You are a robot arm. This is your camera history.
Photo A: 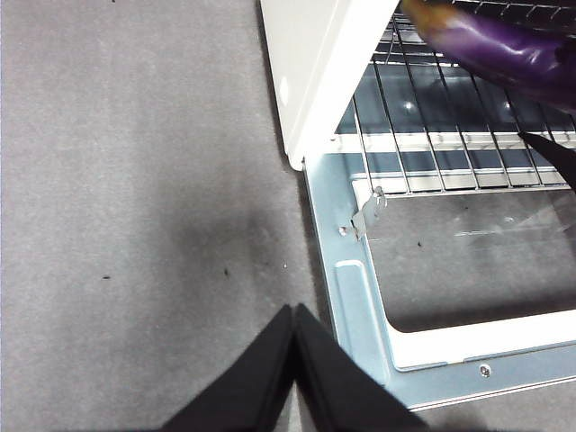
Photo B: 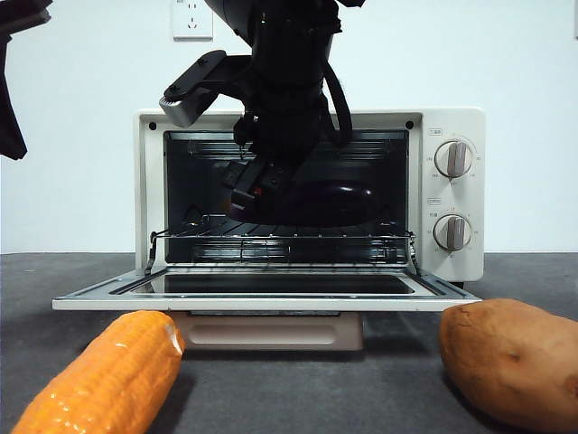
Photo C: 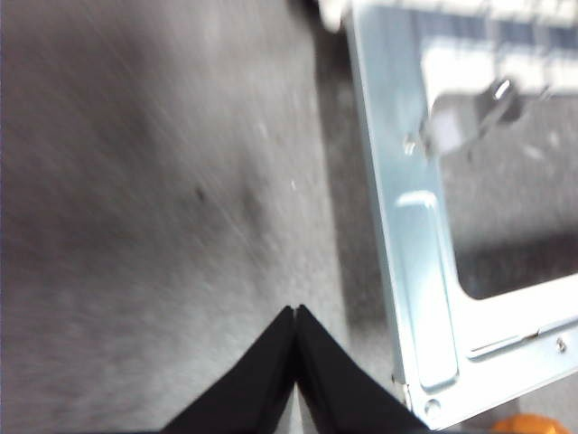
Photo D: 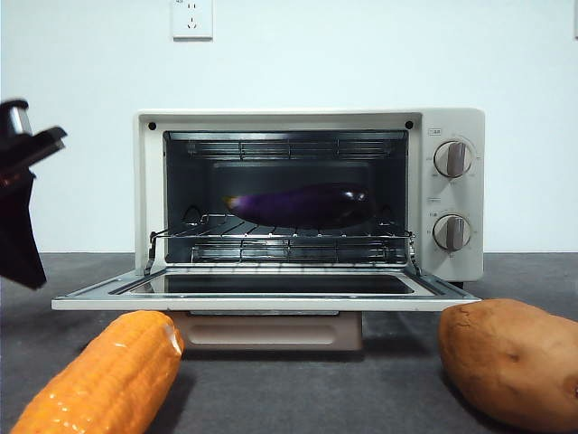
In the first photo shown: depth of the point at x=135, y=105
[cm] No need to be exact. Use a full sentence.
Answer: The z-distance from the camera to the point at x=135, y=105 is 32 cm.
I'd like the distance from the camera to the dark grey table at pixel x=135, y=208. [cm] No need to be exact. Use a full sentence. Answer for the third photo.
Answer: The dark grey table at pixel x=135, y=208 appears at a camera distance of 15 cm.
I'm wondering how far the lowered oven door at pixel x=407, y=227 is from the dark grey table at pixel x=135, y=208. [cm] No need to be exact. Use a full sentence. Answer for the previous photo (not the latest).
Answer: The direct distance between the dark grey table at pixel x=135, y=208 and the lowered oven door at pixel x=407, y=227 works out to 10 cm.
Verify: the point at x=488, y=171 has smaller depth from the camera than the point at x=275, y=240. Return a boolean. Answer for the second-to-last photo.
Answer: False
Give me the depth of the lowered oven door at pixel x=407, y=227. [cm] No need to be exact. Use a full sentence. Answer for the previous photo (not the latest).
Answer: The distance between the lens and the lowered oven door at pixel x=407, y=227 is 15 cm.
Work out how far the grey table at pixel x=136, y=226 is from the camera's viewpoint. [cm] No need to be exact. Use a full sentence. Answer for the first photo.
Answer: The grey table at pixel x=136, y=226 appears at a camera distance of 28 cm.
